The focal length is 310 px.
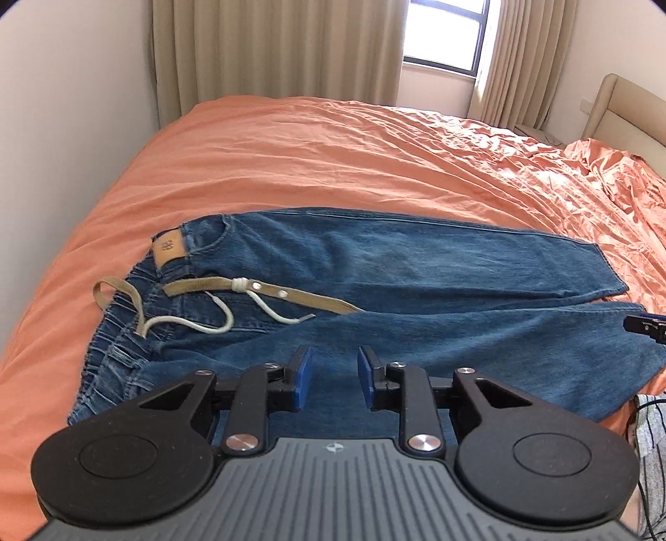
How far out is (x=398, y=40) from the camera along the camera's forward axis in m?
1.366

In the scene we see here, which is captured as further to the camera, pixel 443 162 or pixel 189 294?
pixel 443 162

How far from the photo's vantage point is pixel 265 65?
1453 mm

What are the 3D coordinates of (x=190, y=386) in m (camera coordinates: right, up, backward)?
(-0.045, -0.034, -0.086)

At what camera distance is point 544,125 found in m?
1.787

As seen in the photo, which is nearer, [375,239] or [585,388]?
[585,388]

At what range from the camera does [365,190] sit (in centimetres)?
59.0

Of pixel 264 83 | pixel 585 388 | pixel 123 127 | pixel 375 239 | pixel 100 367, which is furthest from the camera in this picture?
pixel 264 83

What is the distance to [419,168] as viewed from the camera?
0.684m

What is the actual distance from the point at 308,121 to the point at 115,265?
0.727 metres

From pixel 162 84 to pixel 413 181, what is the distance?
5.639 feet

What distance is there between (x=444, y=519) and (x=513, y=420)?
3.5 cm

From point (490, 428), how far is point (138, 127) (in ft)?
6.309

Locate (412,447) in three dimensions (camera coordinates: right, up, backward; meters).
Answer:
(0.017, -0.037, -0.059)

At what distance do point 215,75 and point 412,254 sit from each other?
5.647ft

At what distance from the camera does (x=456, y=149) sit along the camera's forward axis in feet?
2.796

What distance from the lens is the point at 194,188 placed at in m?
0.508

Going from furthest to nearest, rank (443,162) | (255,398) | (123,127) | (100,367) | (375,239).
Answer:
(123,127) → (443,162) → (375,239) → (100,367) → (255,398)

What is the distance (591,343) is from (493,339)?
0.707 ft

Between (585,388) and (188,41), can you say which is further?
(188,41)

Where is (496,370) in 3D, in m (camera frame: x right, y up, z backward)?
(0.195, -0.113, -0.331)

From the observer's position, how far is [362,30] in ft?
4.285

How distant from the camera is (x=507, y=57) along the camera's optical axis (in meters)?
1.393
